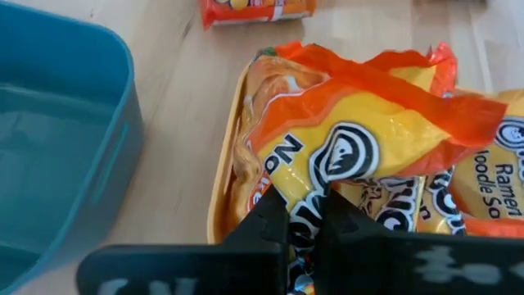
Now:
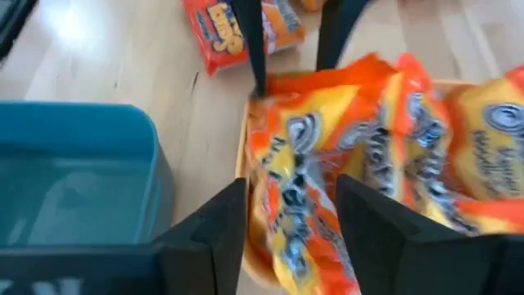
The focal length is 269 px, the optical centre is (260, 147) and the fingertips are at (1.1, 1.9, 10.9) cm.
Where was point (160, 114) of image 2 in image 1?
[141, 56]
